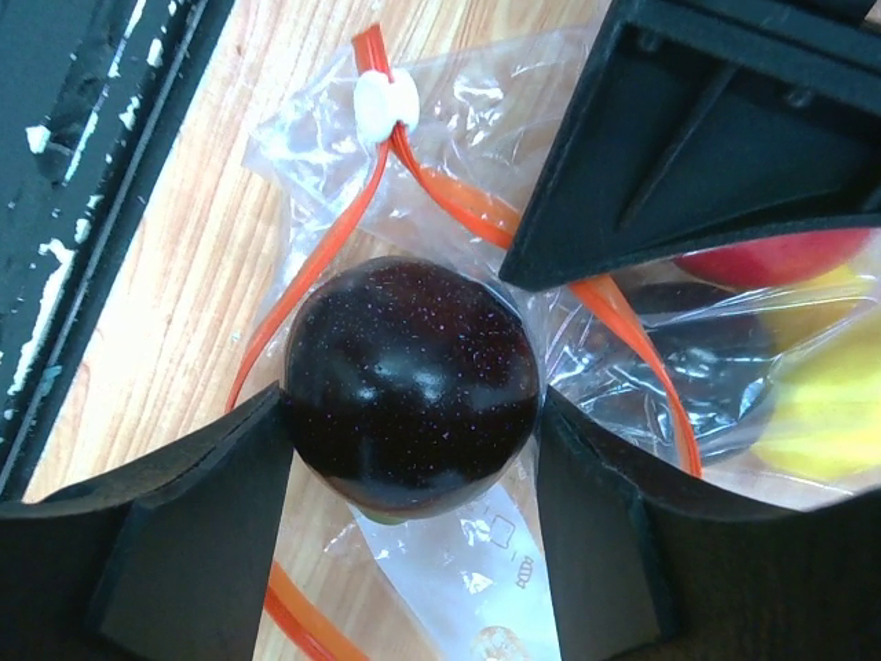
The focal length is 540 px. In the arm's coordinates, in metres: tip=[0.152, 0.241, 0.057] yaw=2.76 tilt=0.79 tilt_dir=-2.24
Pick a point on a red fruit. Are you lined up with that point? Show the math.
Red fruit: at (793, 258)
Where the gripper would land if it went straight down: (413, 397)
Gap right in the picture: about 0.121 m
Gap up in the picture: about 0.039 m
Picture right, in the arm's axes = (cos(yaw), sin(yaw)) = (cos(2.76), sin(2.76)) = (-0.928, 0.372)
Picture up, in the arm's axes = (-sin(yaw), cos(yaw)) = (-0.372, -0.928)
Move = gap right * picture right + gap up * picture up = 0.121 * (-0.928, 0.372) + 0.039 * (-0.372, -0.928) = (-0.127, 0.009) m
New position = tip + move = (0.152, 0.241) + (-0.127, 0.009) = (0.025, 0.250) m
Distance to move = sqrt((-0.127)^2 + 0.009^2) = 0.127 m
Lined up (within 0.02 m)? 0.127 >= 0.02, so no
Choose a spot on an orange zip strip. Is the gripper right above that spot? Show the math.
Orange zip strip: at (485, 214)
Where the gripper would land if it went straight down: (413, 397)
Gap right in the picture: about 0.021 m
Gap up in the picture: about 0.050 m
Picture right, in the arm's axes = (cos(yaw), sin(yaw)) = (cos(2.76), sin(2.76)) = (-0.928, 0.372)
Picture up, in the arm's axes = (-sin(yaw), cos(yaw)) = (-0.372, -0.928)
Move = gap right * picture right + gap up * picture up = 0.021 * (-0.928, 0.372) + 0.050 * (-0.372, -0.928) = (-0.038, -0.039) m
New position = tip + move = (0.152, 0.241) + (-0.038, -0.039) = (0.114, 0.202) m
Distance to move = sqrt((-0.038)^2 + (-0.039)^2) = 0.054 m
Lined up (within 0.02 m)? 0.054 >= 0.02, so no
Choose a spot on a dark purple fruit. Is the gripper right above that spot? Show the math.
Dark purple fruit: at (415, 389)
Where the gripper would land if it went straight down: (413, 397)
Gap right in the picture: about -0.007 m
Gap up in the picture: about 0.010 m
Picture right, in the arm's axes = (cos(yaw), sin(yaw)) = (cos(2.76), sin(2.76)) = (-0.928, 0.372)
Picture up, in the arm's axes = (-sin(yaw), cos(yaw)) = (-0.372, -0.928)
Move = gap right * picture right + gap up * picture up = -0.007 * (-0.928, 0.372) + 0.010 * (-0.372, -0.928) = (0.003, -0.012) m
New position = tip + move = (0.152, 0.241) + (0.003, -0.012) = (0.155, 0.229) m
Distance to move = sqrt(0.003^2 + (-0.012)^2) = 0.012 m
Lined up (within 0.02 m)? 0.012 < 0.02, so yes
